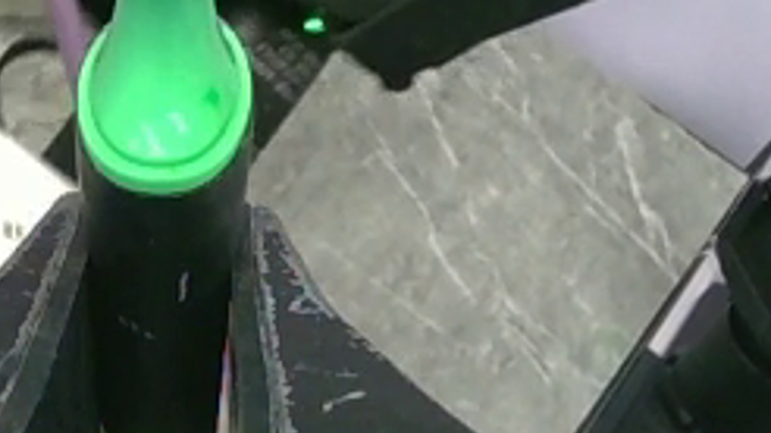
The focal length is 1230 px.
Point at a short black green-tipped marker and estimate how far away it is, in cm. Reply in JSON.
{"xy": [161, 89], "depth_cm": 10.9}
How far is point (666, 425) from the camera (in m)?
0.608
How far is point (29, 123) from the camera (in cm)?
63.1
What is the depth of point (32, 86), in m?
0.654
